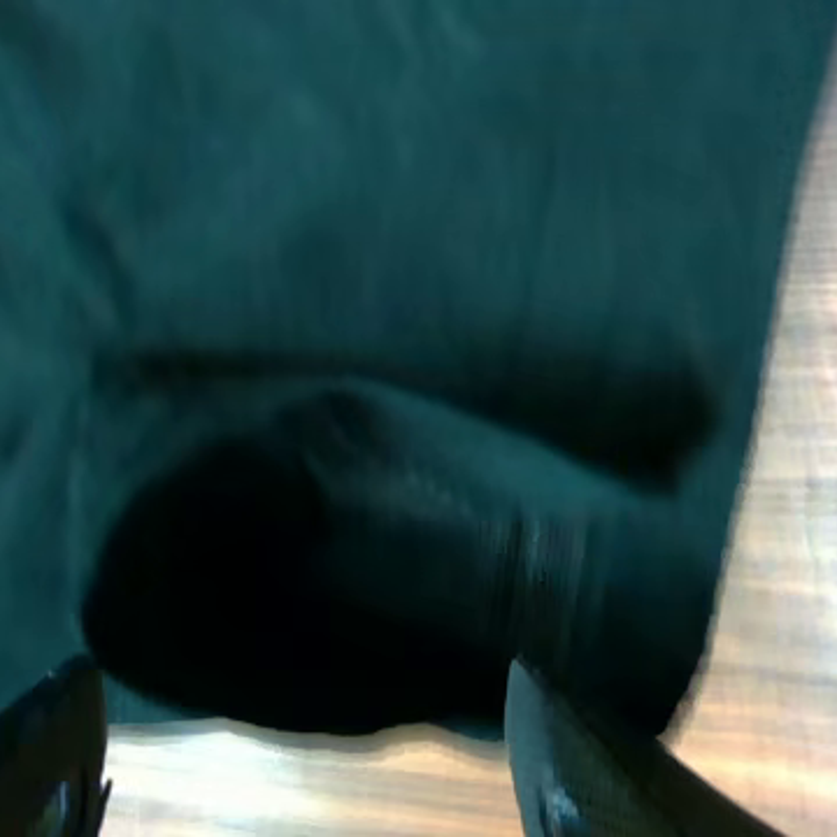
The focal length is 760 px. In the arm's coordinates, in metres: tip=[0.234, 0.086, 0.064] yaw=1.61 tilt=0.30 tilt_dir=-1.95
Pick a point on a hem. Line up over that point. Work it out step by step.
Hem: pixel (401, 433)
Where the gripper would land: (418, 475)
Gap right in the image ≈ -0.004 m
Gap up in the image ≈ 0.009 m
Image right, in the arm's axes = (cos(yaw), sin(yaw)) = (cos(1.61), sin(1.61)) = (-0.039, 0.999)
Image up, in the arm's axes = (-sin(yaw), cos(yaw)) = (-0.999, -0.039)
Move = gap right × image right + gap up × image up = -0.004 × (-0.039, 0.999) + 0.009 × (-0.999, -0.039) = (-0.009, -0.004) m
New position = tip + move = (0.234, 0.086) + (-0.009, -0.004) = (0.225, 0.082) m
Distance to move = √((-0.009)² + (-0.004)²) = 0.010 m
Lined up already (within 0.02 m)? 0.010 < 0.02, so yes
